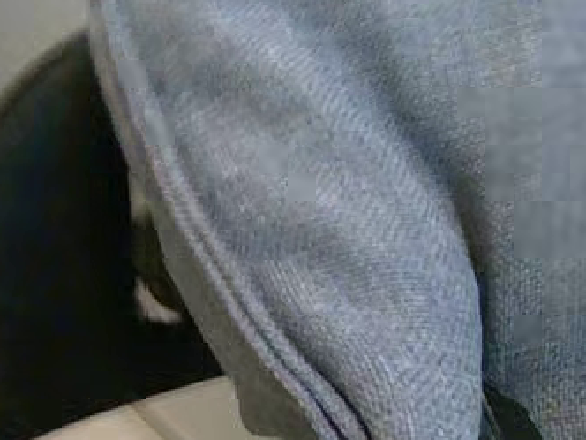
<question>Compared with the point at (x=558, y=387), is the point at (x=124, y=2) closer to the camera? Return a boolean.</question>
<answer>False</answer>
<question>At what distance from the camera does the point at (x=435, y=377) appear? Use inches.</question>
<answer>Approx. 3.2 in</answer>
<question>Please tell me the depth of the point at (x=442, y=287) as seen from the camera. Use inches.</question>
<answer>Approx. 3.6 in</answer>
<question>How much distance separates the camera from the point at (x=523, y=246)? Use inches.</question>
<answer>Approx. 4.1 in</answer>
<question>What's the depth to the point at (x=251, y=110)? Use inches.</question>
<answer>Approx. 4.3 in</answer>
<question>Please report the distance between the lens and the point at (x=269, y=161). Use inches.</question>
<answer>Approx. 4.1 in</answer>
